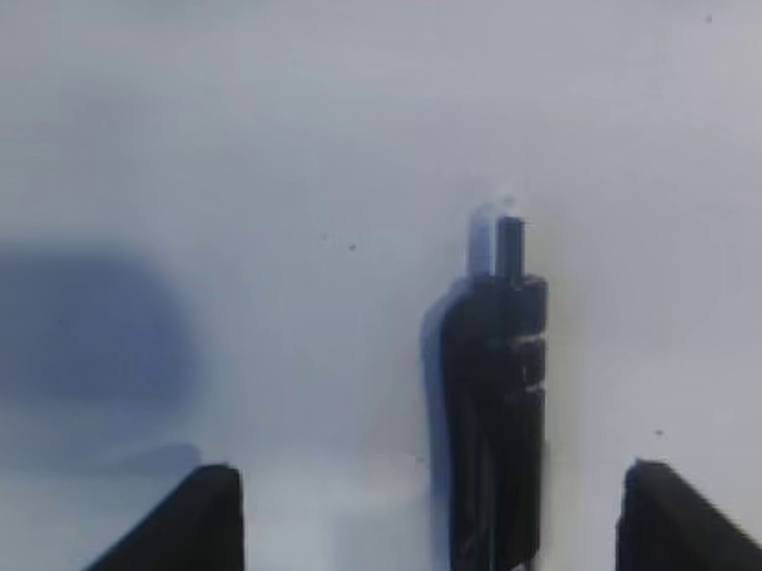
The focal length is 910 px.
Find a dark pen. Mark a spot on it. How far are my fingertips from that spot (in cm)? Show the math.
Where the fingertips would meet: at (433, 531), depth ≈ 12.0 cm
Dark pen: at (492, 334), depth ≈ 13.1 cm
Ahead = object depth − fingertip depth = 13.1 − 12.0 = 1.1 cm
Right of the fingertips ≈ 0.9 cm
Down from the fingertips ≈ -2.6 cm
Distance = √(ahead² + right² + down²) = √(1.1² + 0.9² + (-2.6)²) = 3.0 cm
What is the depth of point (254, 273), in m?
0.134
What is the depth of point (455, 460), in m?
0.135
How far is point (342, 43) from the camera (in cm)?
12.8
